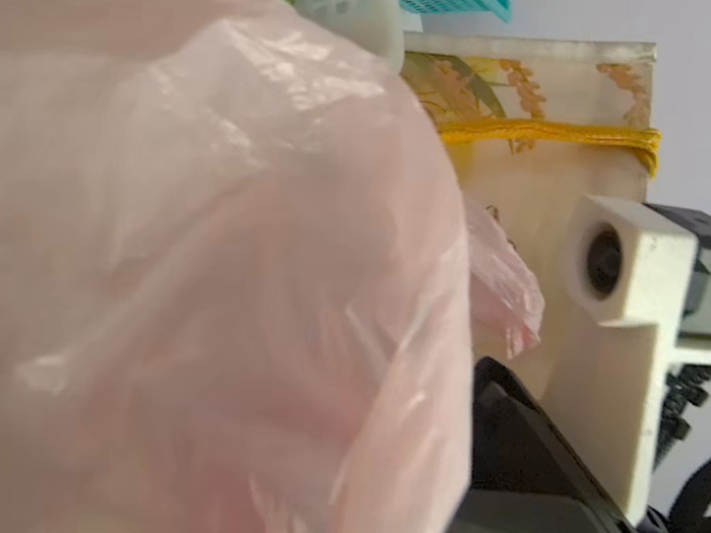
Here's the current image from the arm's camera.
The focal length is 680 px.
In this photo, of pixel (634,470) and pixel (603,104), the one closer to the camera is pixel (634,470).
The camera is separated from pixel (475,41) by 17.2 in.
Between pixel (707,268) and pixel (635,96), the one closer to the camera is pixel (707,268).
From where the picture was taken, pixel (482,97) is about 17.5 in away.
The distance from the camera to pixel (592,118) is 16.5 in.
